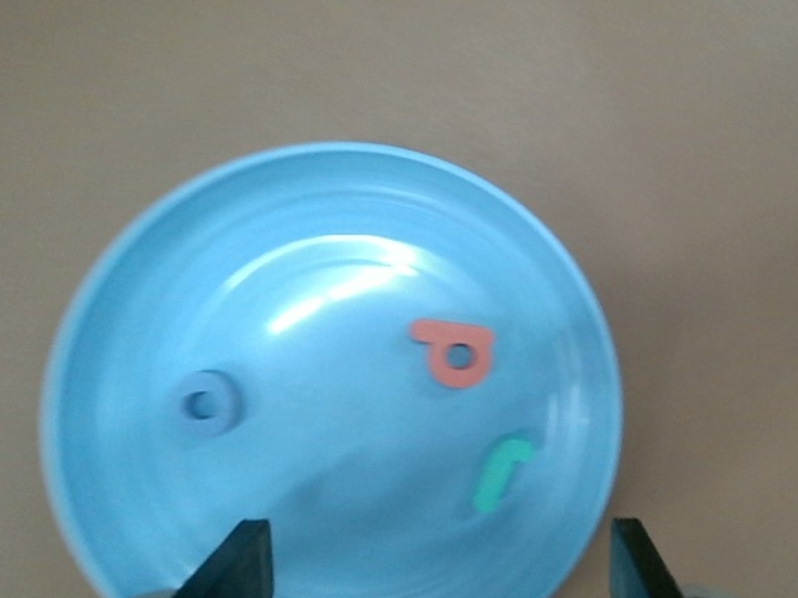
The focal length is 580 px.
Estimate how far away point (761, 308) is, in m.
0.25
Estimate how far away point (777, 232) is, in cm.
25.4
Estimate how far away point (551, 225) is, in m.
0.24
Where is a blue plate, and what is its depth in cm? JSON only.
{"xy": [326, 247], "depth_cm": 21.8}
